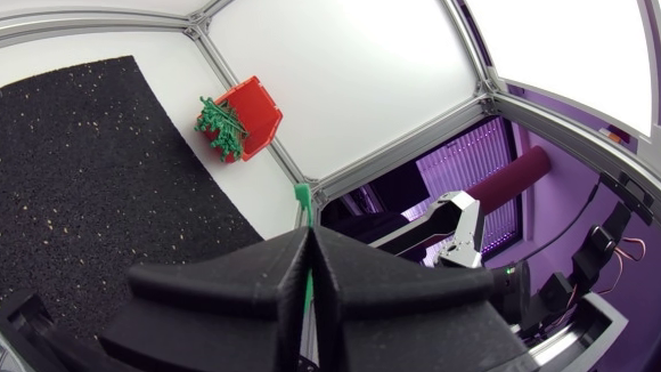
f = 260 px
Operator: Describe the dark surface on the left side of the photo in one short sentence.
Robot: It is a black, speckled mat lying on a white surface.
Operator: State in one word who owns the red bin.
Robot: Unknown
Operator: Camera distance of the point at (303, 38)?
Robot: 68.4 cm.
Operator: Let me know the depth of the point at (515, 185).
Robot: 216.5 cm.
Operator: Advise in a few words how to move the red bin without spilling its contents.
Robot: Keep it upright and move slowly.
